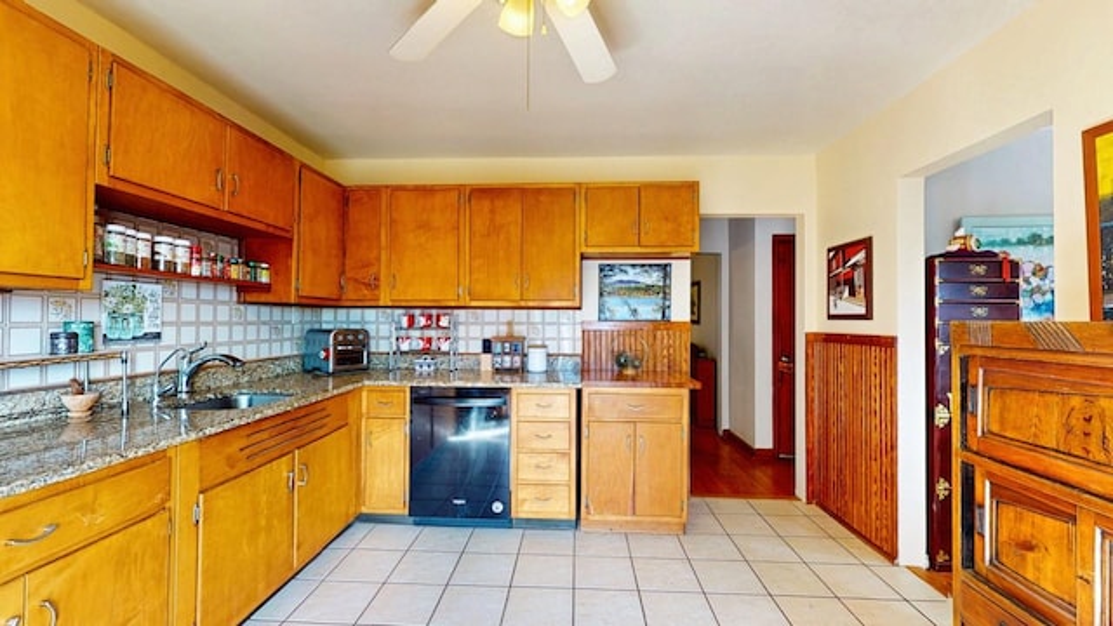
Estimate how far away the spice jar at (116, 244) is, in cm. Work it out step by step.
Edge pixels: (116, 223), (114, 264)
Real size: about 15.6 cm
Apparent size = sqrt((116 - 114)^2 + (264 - 223)^2) = 41 px
Focal length: about 500 px
Depth = focal length * real size / apparent size = 500 * 15.6 / 41 = 190.2 cm
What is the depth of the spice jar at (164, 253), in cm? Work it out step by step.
Edge pixels: (165, 235), (165, 271)
Real size: about 15.7 cm
Apparent size = 271 - 235 = 36 px
Depth = focal length * real size / apparent size = 500 * 15.7 / 36 = 218.1 cm
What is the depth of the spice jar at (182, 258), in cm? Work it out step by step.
Edge pixels: (182, 239), (182, 273)
Real size: about 15.7 cm
Apparent size = 273 - 239 = 34 px
Depth = focal length * real size / apparent size = 500 * 15.7 / 34 = 230.9 cm
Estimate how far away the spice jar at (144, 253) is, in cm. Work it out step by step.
Edge pixels: (144, 232), (143, 269)
Real size: about 15.4 cm
Apparent size = sqrt((144 - 143)^2 + (269 - 232)^2) = 37 px
Depth = focal length * real size / apparent size = 500 * 15.4 / 37 = 208.1 cm
